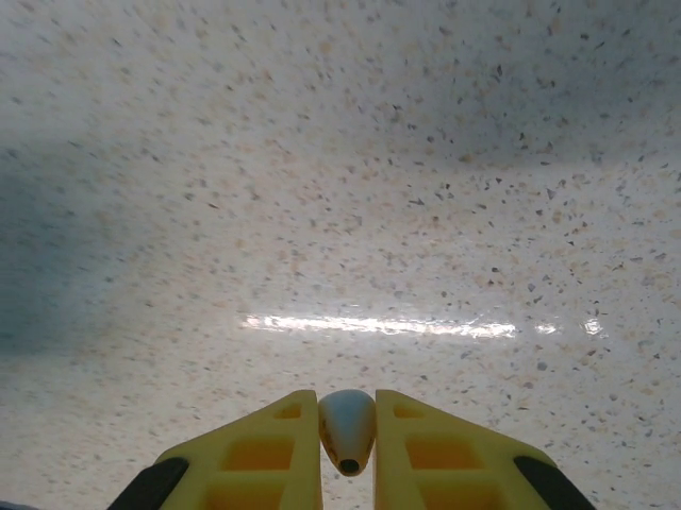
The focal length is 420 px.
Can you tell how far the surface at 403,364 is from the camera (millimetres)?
About 178 mm.
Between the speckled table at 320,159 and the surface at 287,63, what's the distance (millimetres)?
About 36 mm.
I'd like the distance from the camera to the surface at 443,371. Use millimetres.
About 174 mm.
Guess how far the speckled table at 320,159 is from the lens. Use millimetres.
About 157 mm.
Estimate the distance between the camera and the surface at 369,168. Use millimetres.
About 153 mm.
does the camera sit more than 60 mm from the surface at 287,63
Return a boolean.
True
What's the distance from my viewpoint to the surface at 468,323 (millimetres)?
About 163 mm.
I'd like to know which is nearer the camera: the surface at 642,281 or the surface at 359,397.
The surface at 359,397.
